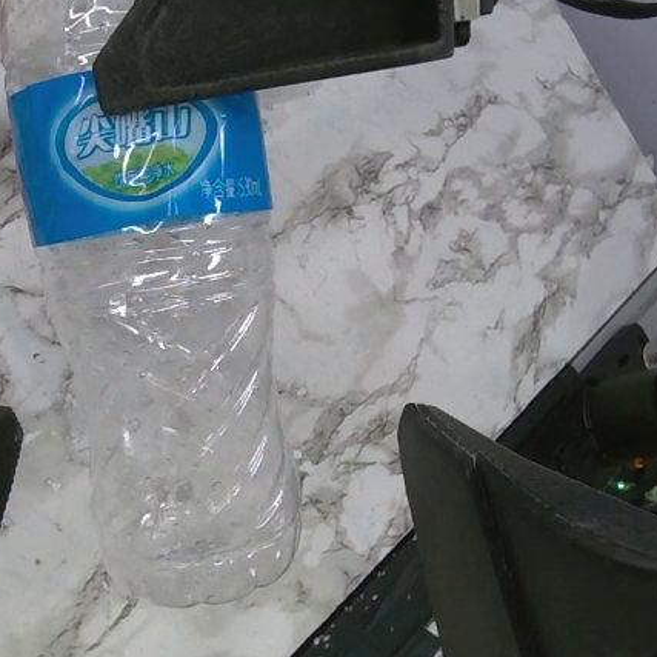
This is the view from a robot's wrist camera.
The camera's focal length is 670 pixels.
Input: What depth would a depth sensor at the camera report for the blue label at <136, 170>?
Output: 0.162 m
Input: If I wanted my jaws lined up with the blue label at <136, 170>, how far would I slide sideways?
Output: 0.017 m to the left
